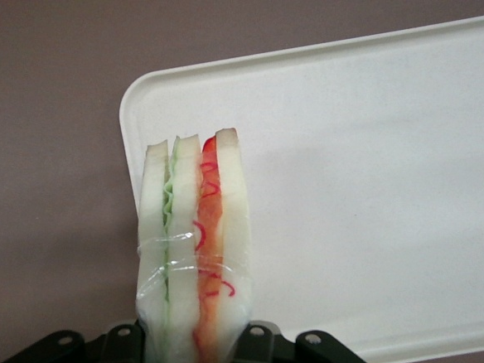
Query: Point to the sandwich.
Result: (196, 249)
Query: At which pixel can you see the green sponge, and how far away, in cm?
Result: not in the image
